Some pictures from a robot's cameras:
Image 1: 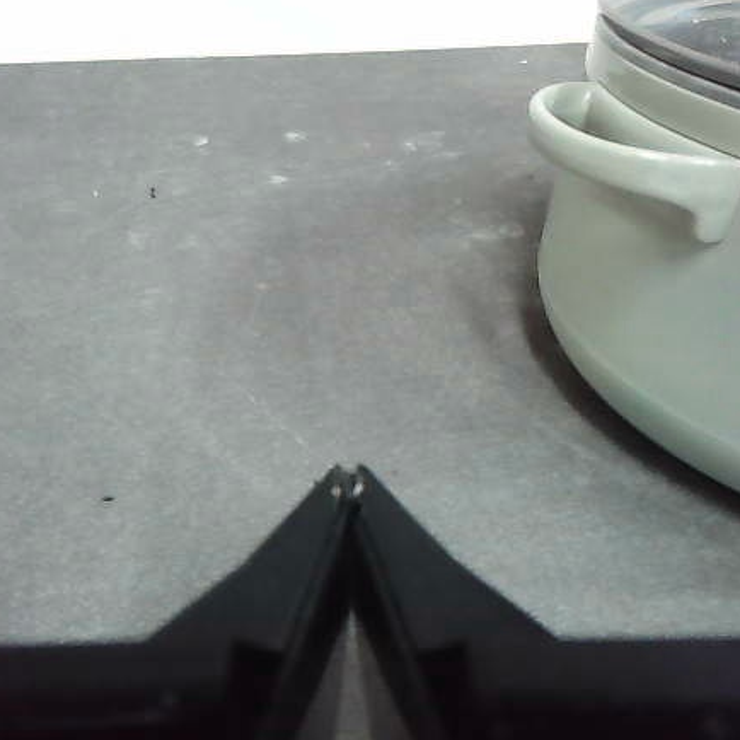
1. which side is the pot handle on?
Right
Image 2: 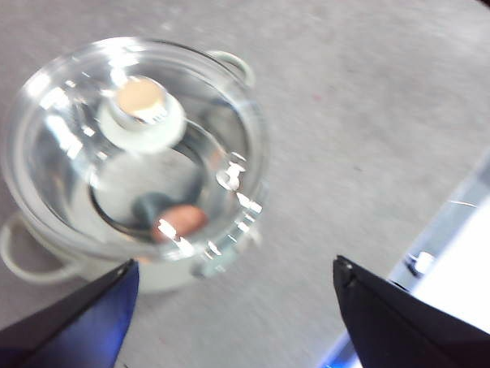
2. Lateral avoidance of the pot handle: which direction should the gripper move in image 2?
Right
